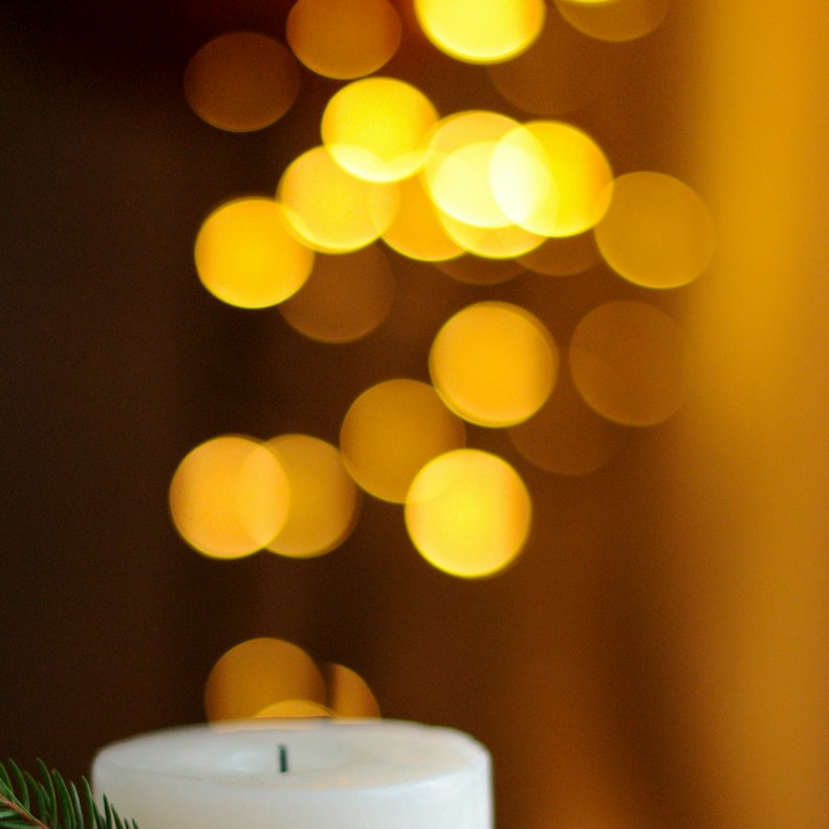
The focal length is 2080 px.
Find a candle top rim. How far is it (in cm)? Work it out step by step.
Location: (299, 755)
Edges: (97, 755), (486, 751)
Size in pixels = √((486 - 97)² + (755 - 751)²) = 389 px
Real size ≈ 7.4 cm
Distance = focal length × real size / size in pixels = 2080 × 7.4 / 389 = 39.6 cm
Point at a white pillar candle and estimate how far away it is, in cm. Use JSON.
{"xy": [243, 823], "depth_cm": 36.3}
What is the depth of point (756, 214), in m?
0.49
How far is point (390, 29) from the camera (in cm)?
50.7
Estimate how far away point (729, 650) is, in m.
0.51
